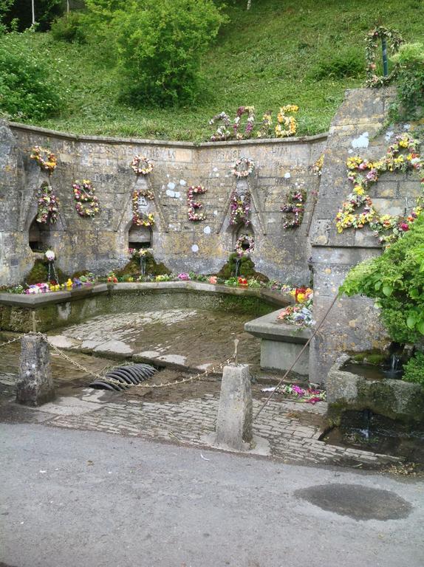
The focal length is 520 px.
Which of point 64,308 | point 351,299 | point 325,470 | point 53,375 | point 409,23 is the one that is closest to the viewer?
point 325,470

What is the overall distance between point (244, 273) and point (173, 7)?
8.93 metres

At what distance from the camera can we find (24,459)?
16.4 feet

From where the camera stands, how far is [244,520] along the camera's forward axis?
3924 millimetres

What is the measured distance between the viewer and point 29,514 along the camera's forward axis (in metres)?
4.00

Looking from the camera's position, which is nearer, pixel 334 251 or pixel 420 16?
pixel 334 251

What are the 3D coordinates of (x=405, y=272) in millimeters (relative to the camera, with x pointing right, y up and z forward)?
(1839, 109, 4906)

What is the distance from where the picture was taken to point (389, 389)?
5520mm

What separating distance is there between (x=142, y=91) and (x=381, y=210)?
38.7 feet

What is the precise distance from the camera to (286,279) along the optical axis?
11758 millimetres

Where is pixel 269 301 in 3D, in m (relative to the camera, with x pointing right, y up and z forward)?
(1.22, -0.38, 10.98)

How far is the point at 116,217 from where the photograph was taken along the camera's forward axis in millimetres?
12406

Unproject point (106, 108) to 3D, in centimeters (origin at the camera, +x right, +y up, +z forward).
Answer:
(-320, 529, 1560)

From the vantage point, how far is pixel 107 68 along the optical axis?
19141 millimetres

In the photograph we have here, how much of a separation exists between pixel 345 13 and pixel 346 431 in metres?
20.6

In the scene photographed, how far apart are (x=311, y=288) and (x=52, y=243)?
18.6 ft

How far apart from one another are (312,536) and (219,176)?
32.9 feet

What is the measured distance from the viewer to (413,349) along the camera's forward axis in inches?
237

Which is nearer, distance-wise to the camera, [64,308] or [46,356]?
[46,356]

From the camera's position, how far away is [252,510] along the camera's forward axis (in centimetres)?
406

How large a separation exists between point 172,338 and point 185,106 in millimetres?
9160

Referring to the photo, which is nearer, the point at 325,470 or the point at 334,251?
the point at 325,470

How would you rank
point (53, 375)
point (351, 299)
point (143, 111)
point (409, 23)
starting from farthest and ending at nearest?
point (409, 23) → point (143, 111) → point (53, 375) → point (351, 299)
